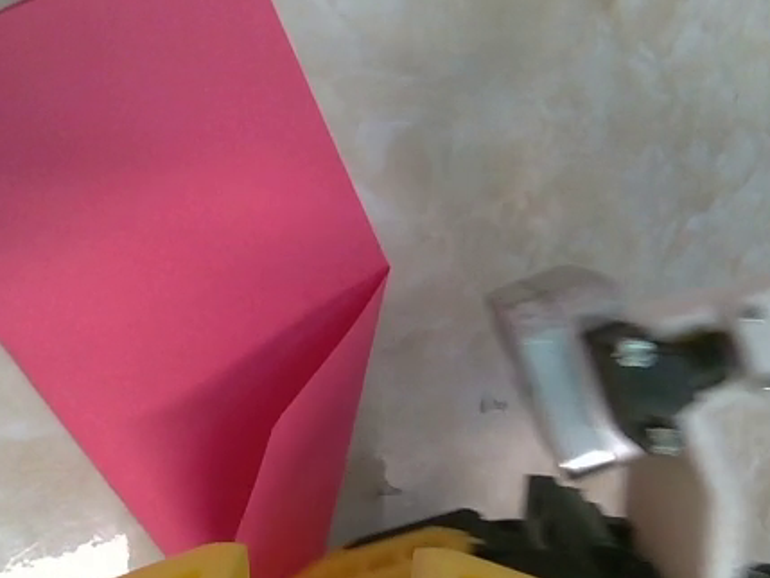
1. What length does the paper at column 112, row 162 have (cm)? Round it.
14
